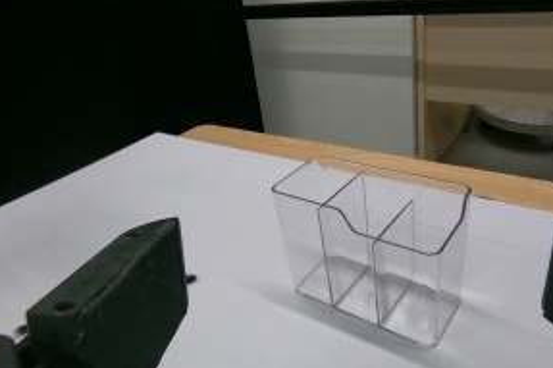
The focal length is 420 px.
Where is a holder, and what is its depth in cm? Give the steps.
Location: (374, 220)
Endpoints: (281, 232), (463, 269)
Apparent size = √((463 - 281)² + (269 - 232)²) = 186 px
Physical size ≈ 13.3 cm
Depth = focal length × physical size / apparent size = 420 × 13.3 / 186 = 30.0 cm
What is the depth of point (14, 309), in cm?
37.6
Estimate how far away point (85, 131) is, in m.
1.333
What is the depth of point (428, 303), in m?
0.267
